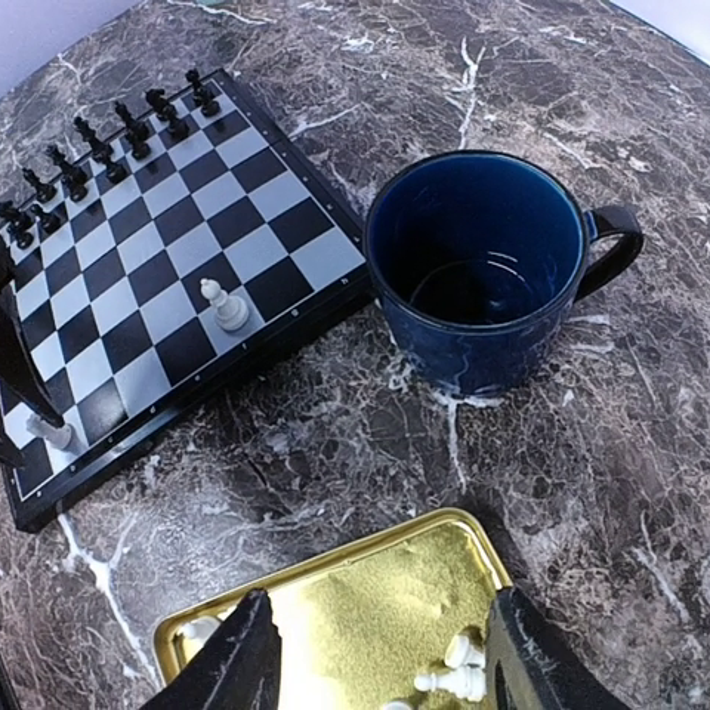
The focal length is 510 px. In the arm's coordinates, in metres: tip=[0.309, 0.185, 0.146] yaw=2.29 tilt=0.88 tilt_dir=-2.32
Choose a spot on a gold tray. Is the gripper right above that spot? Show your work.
Gold tray: at (370, 613)
Where the gripper would land: (421, 590)
Error right in the image ≈ -0.024 m
Error up in the image ≈ -0.011 m
Image right, in the arm's axes = (cos(yaw), sin(yaw)) = (cos(2.29), sin(2.29)) = (-0.659, 0.752)
Image up, in the arm's axes = (-sin(yaw), cos(yaw)) = (-0.752, -0.659)
Move = error right * image right + error up * image up = -0.024 * (-0.659, 0.752) + (-0.011) * (-0.752, -0.659) = (0.024, -0.011) m
Target = tip + move = (0.309, 0.185) + (0.024, -0.011) = (0.333, 0.174) m
Distance to move = sqrt(0.024^2 + (-0.011)^2) = 0.026 m
Lined up (within 0.02 m)? 0.026 >= 0.02, so no
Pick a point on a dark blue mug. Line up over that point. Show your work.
Dark blue mug: at (478, 240)
Where the gripper would land: (421, 590)
Error right in the image ≈ 0.035 m
Error up in the image ≈ 0.166 m
Image right, in the arm's axes = (cos(yaw), sin(yaw)) = (cos(2.29), sin(2.29)) = (-0.659, 0.752)
Image up, in the arm's axes = (-sin(yaw), cos(yaw)) = (-0.752, -0.659)
Move = error right * image right + error up * image up = 0.035 * (-0.659, 0.752) + 0.166 * (-0.752, -0.659) = (-0.148, -0.083) m
Target = tip + move = (0.309, 0.185) + (-0.148, -0.083) = (0.161, 0.102) m
Distance to move = sqrt((-0.148)^2 + (-0.083)^2) = 0.170 m
Lined up before the move (within 0.02 m)? 0.170 >= 0.02, so no
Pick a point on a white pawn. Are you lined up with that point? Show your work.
White pawn: at (232, 311)
Where the gripper would land: (421, 590)
Error right in the image ≈ -0.096 m
Error up in the image ≈ 0.140 m
Image right, in the arm's axes = (cos(yaw), sin(yaw)) = (cos(2.29), sin(2.29)) = (-0.659, 0.752)
Image up, in the arm's axes = (-sin(yaw), cos(yaw)) = (-0.752, -0.659)
Move = error right * image right + error up * image up = -0.096 * (-0.659, 0.752) + 0.140 * (-0.752, -0.659) = (-0.042, -0.164) m
Target = tip + move = (0.309, 0.185) + (-0.042, -0.164) = (0.267, 0.021) m
Distance to move = sqrt((-0.042)^2 + (-0.164)^2) = 0.169 m
Lined up (within 0.02 m)? 0.169 >= 0.02, so no
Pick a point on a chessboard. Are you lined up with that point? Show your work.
Chessboard: at (225, 203)
Where the gripper would land: (421, 590)
Error right in the image ≈ -0.119 m
Error up in the image ≈ 0.227 m
Image right, in the arm's axes = (cos(yaw), sin(yaw)) = (cos(2.29), sin(2.29)) = (-0.659, 0.752)
Image up, in the arm's axes = (-sin(yaw), cos(yaw)) = (-0.752, -0.659)
Move = error right * image right + error up * image up = -0.119 * (-0.659, 0.752) + 0.227 * (-0.752, -0.659) = (-0.092, -0.239) m
Target = tip + move = (0.309, 0.185) + (-0.092, -0.239) = (0.217, -0.054) m
Distance to move = sqrt((-0.092)^2 + (-0.239)^2) = 0.256 m
Lined up (within 0.02 m)? 0.256 >= 0.02, so no
